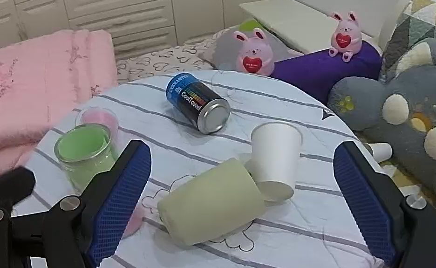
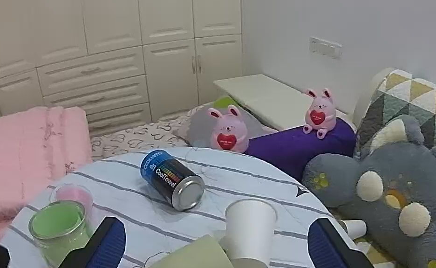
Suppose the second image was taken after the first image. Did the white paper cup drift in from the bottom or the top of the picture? The top.
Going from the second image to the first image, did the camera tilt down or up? Down.
